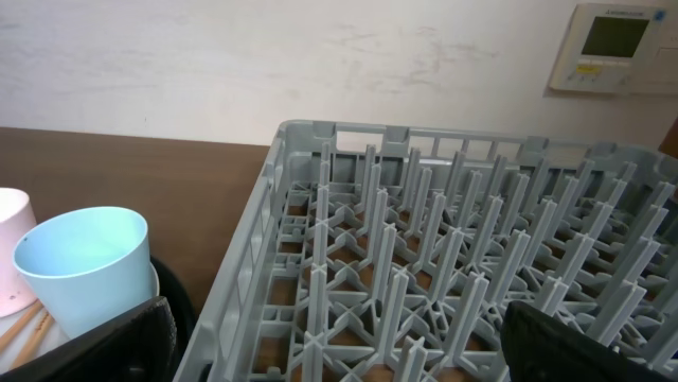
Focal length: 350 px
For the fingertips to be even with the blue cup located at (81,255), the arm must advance 14.5 centimetres.
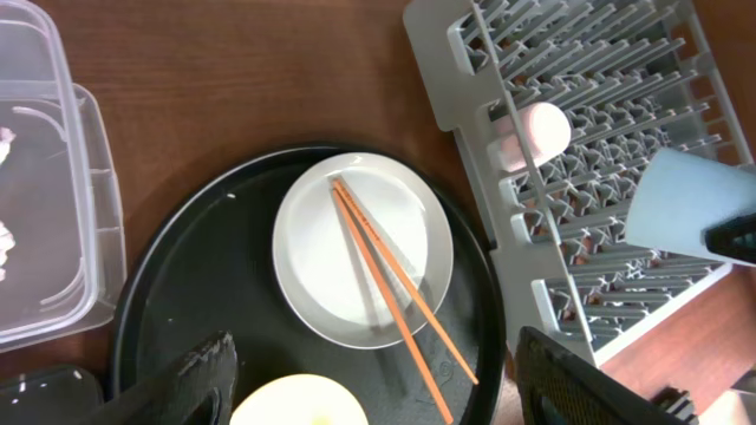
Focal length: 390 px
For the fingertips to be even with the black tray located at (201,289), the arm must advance 18.6 centimetres.
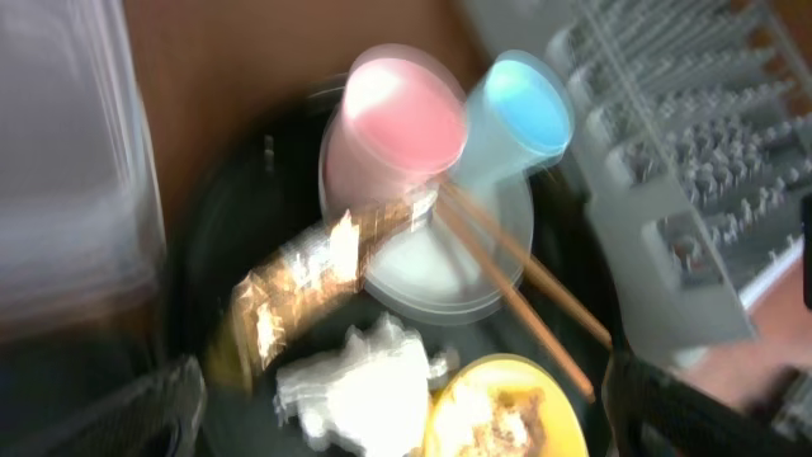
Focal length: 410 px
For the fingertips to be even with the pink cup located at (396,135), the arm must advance 17.0 centimetres.
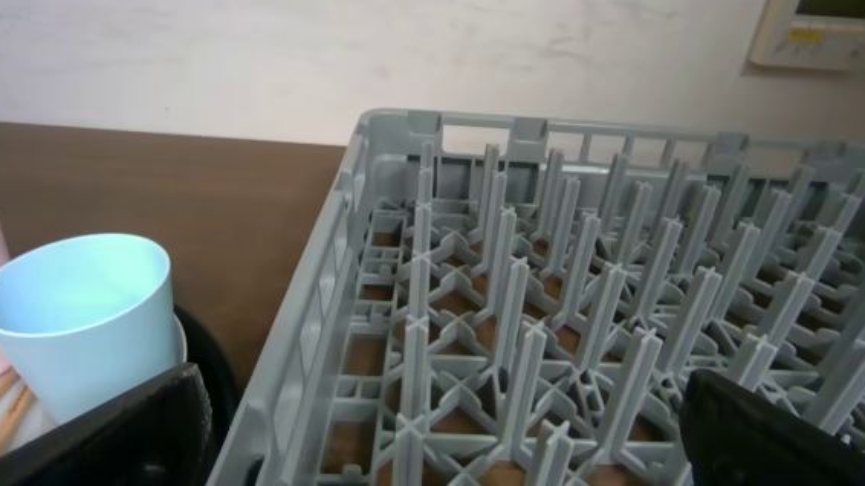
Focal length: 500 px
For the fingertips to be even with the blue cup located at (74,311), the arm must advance 14.5 centimetres.
